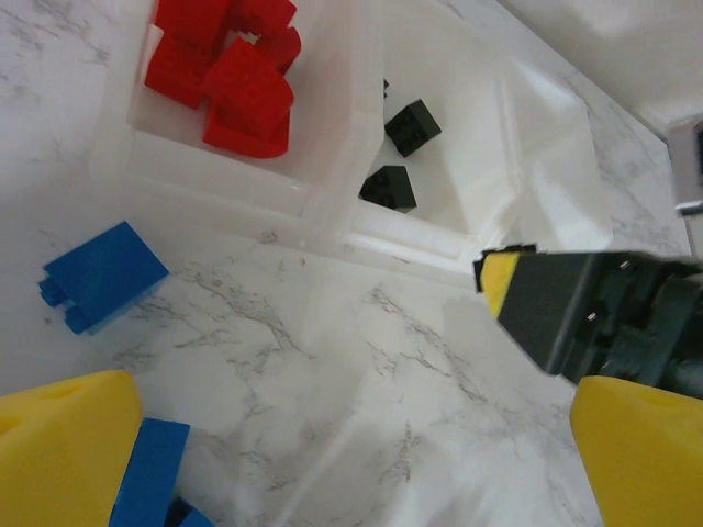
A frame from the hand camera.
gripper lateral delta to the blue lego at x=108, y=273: Left: 10.8 cm.
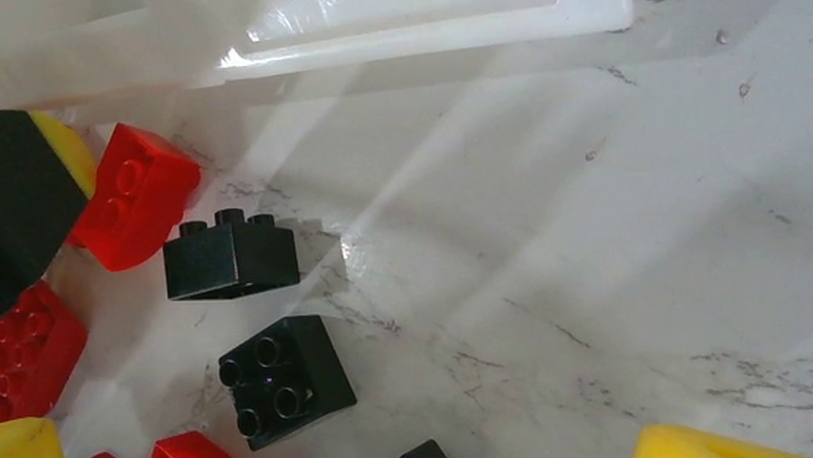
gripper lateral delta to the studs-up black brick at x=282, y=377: Left: 2.0 cm.
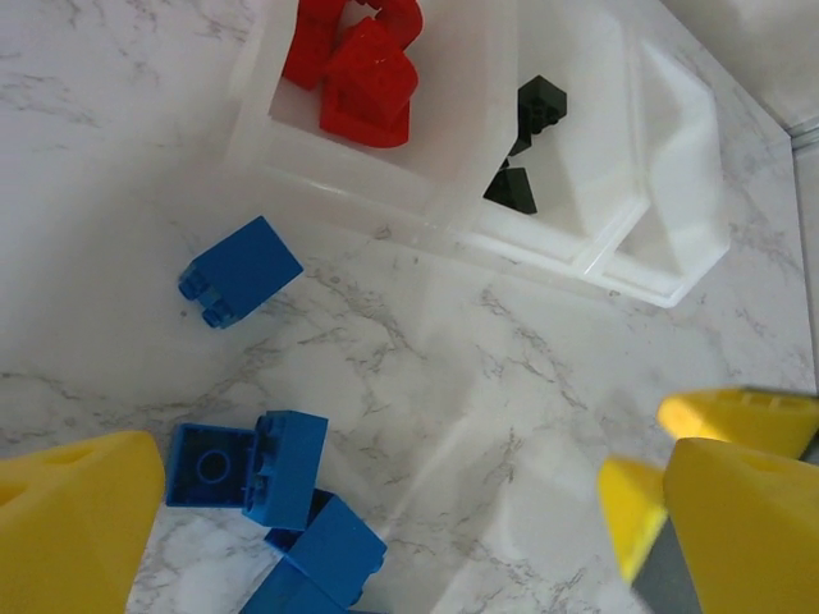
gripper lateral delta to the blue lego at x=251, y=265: Left: 7.2 cm.
